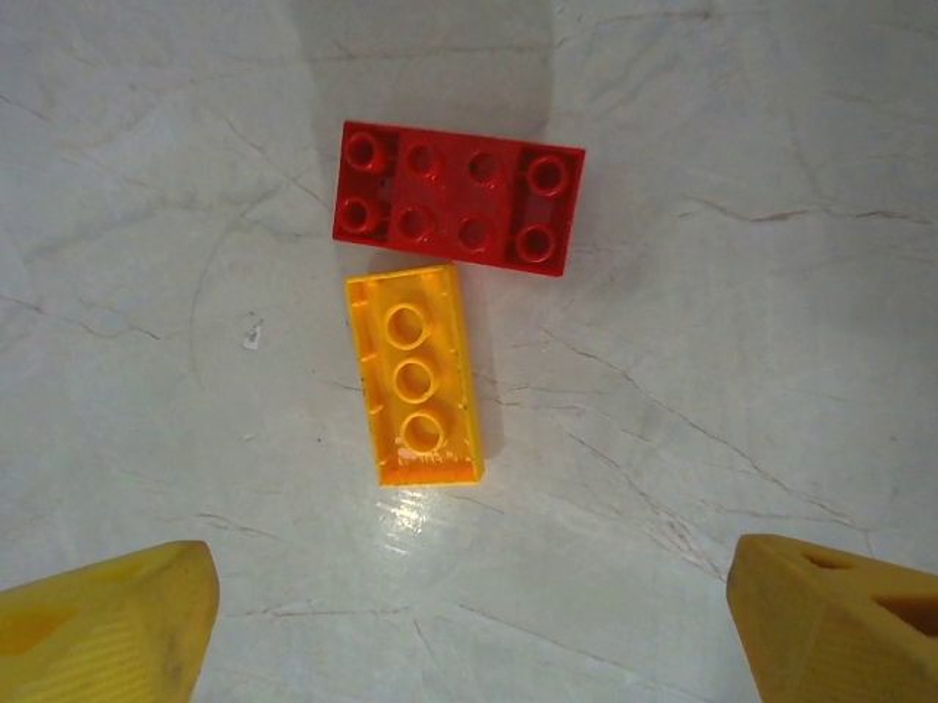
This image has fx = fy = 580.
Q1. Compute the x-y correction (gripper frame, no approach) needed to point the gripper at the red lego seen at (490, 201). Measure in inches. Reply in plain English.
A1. In the gripper's frame, pointing the fingers straight at the red lego seen at (490, 201) calls for a shift of 0.2 in to the right and 1.7 in up.

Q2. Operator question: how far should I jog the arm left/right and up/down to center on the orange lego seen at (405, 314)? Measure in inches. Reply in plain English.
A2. To face the orange lego seen at (405, 314) head-on, the hand should translate 0.7 in to the left and 0.4 in up.

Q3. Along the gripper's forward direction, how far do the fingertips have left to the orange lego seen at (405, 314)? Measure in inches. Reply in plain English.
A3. Moving straight along its axis, the tool tip reaches the level of the orange lego seen at (405, 314) after 3.4 in.

